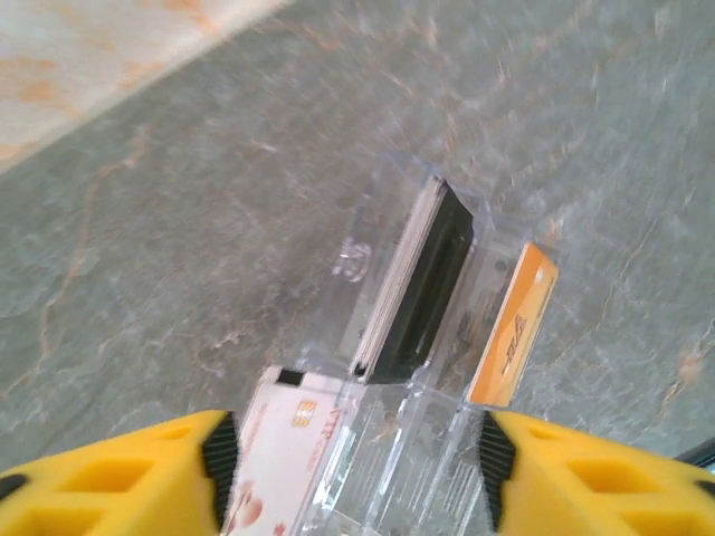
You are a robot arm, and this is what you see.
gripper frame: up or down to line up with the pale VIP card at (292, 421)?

down

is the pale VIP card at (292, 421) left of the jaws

yes

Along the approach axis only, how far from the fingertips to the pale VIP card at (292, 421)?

6.9 cm

